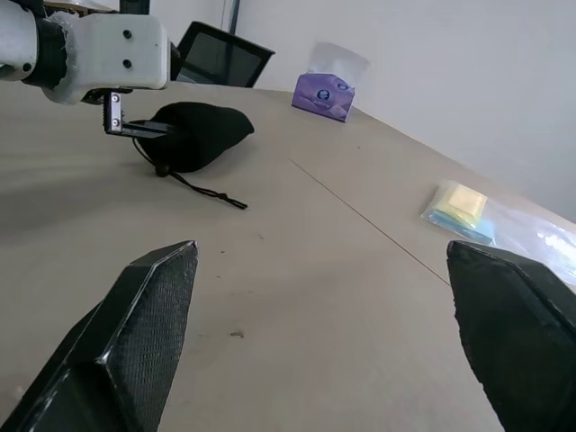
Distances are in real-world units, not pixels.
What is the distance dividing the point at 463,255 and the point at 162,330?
7.6 cm

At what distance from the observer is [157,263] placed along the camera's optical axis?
78mm

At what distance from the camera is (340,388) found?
0.212 meters

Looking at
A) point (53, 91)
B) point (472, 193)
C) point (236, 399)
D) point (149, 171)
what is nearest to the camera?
point (236, 399)

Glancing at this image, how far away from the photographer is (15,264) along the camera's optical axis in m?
0.232

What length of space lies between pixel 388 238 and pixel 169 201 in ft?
0.744

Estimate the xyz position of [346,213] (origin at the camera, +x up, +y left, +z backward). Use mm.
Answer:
(3, -70, -400)

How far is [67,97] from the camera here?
25.3 centimetres

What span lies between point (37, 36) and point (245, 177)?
23.2 centimetres

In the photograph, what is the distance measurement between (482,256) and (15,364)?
218mm

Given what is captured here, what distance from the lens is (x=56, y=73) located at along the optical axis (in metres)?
0.239

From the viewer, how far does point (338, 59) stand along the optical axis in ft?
2.295

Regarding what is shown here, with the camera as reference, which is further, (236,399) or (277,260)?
(277,260)

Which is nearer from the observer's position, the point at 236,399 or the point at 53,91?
the point at 236,399

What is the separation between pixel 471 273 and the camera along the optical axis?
0.087 meters

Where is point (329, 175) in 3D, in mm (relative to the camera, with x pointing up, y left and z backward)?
(56, -62, -480)

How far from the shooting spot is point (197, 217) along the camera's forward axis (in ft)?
1.078

